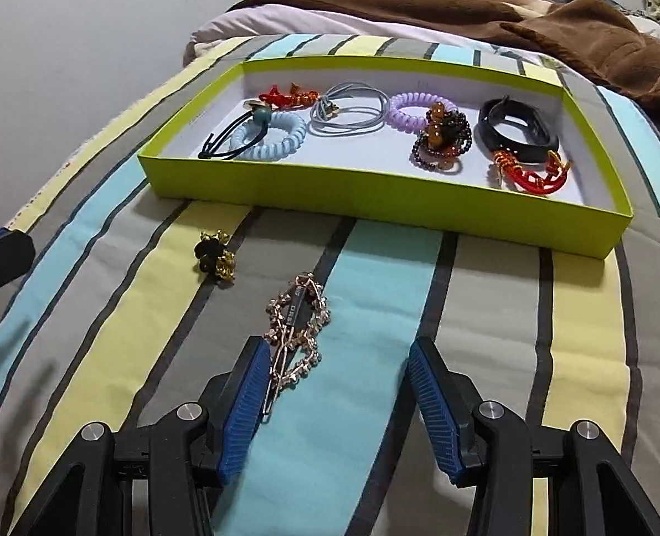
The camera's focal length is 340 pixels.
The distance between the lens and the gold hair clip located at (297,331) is 5.4 inches.
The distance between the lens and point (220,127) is 9.7 inches.
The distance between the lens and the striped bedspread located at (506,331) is 5.0 inches.
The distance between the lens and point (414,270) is 5.9 inches.
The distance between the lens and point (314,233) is 6.7 inches.
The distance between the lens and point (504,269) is 5.7 inches.
